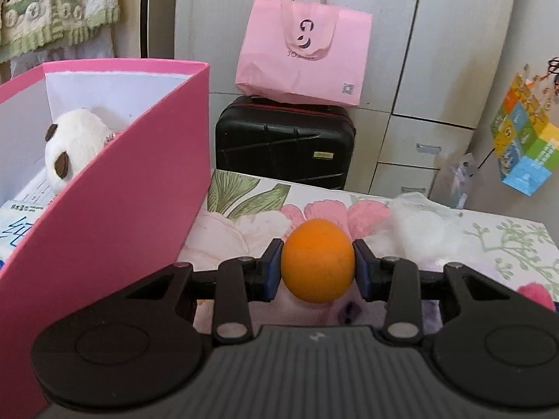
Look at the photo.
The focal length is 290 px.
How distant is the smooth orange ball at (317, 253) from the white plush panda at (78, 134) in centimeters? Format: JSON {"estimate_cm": 19.7}
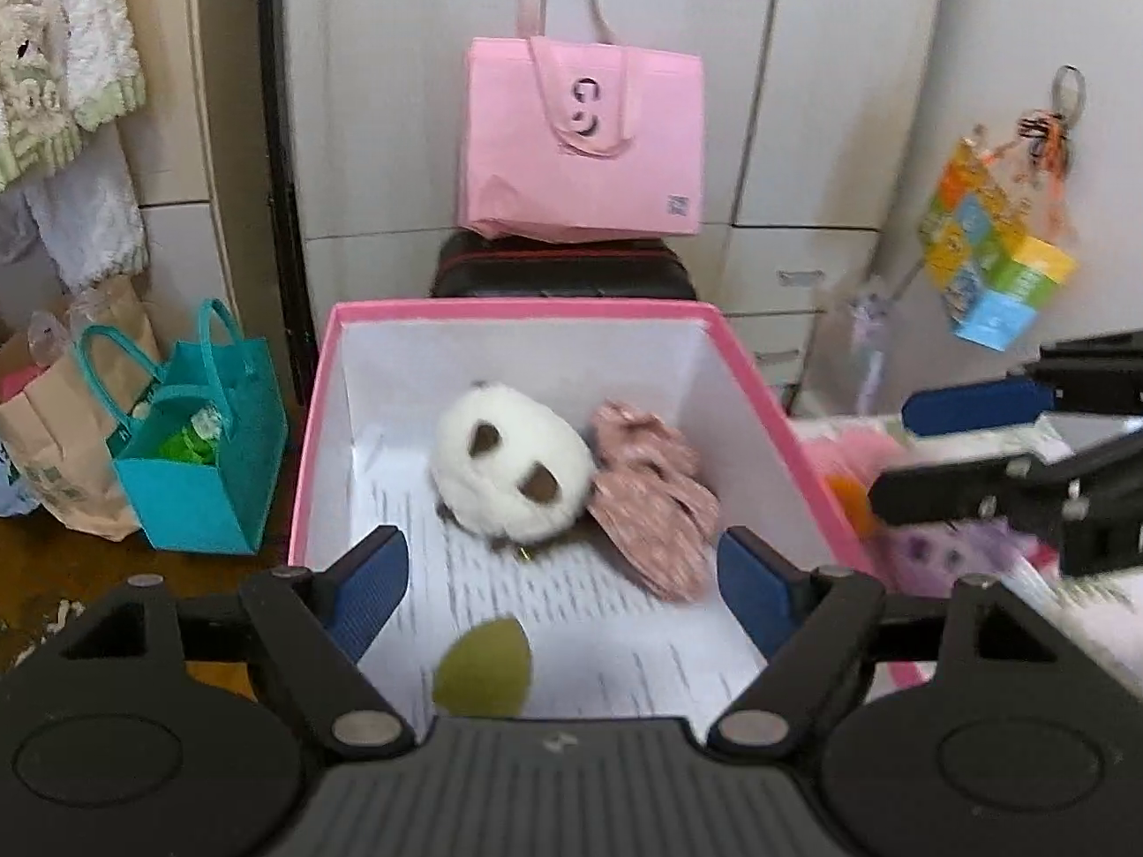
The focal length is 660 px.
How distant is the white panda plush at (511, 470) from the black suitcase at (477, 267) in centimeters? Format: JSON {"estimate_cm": 58.0}
